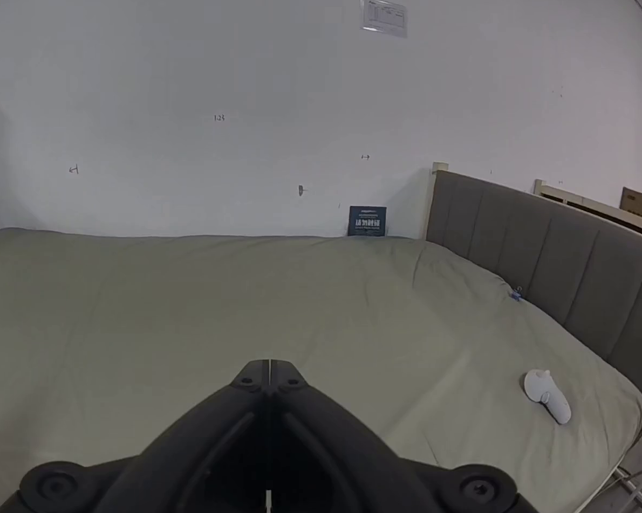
1. quick q: the point at [21, 137] farther from cam than the point at [173, 297]?
A: Yes
B: No
A: Yes
2. What depth would a depth sensor at the camera report for the point at [125, 169]?
A: 181.8 centimetres
B: 102.6 centimetres
B: 102.6 centimetres
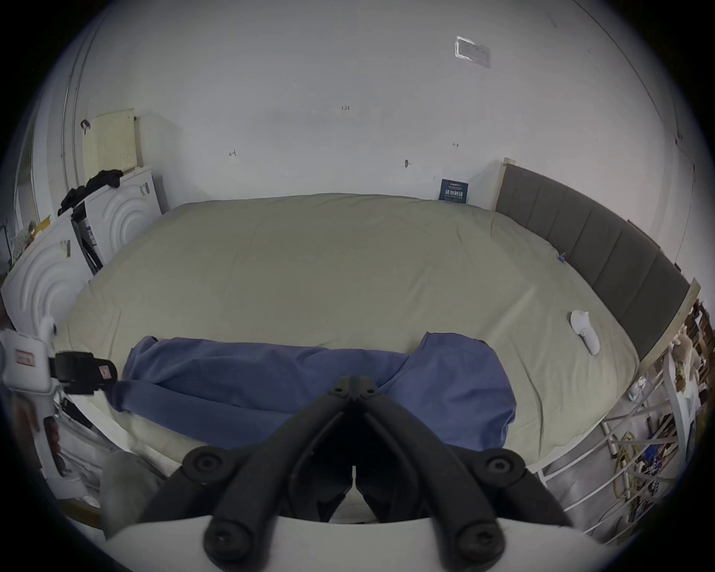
3. quick q: the point at [503, 298] farther from cam than the point at [291, 375]?
A: Yes
B: No
A: Yes
4. What depth would a depth sensor at the camera report for the point at [346, 362]?
A: 5.0 centimetres
B: 26.6 centimetres
C: 15.2 centimetres
D: 8.7 centimetres
B: 26.6 centimetres
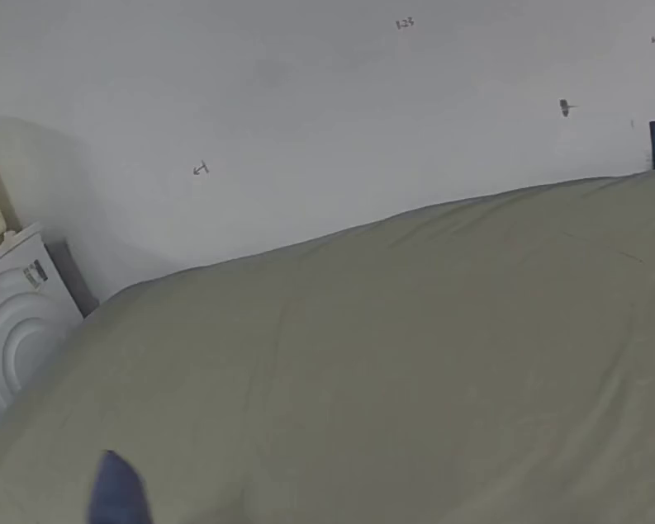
5. quick q: the point at [66, 210] farther from cam than the point at [339, 110]?
A: No
B: Yes
B: Yes
6. What depth would a depth sensor at the camera report for the point at [508, 336]?
A: 53.2 centimetres
B: 112.3 centimetres
A: 53.2 centimetres
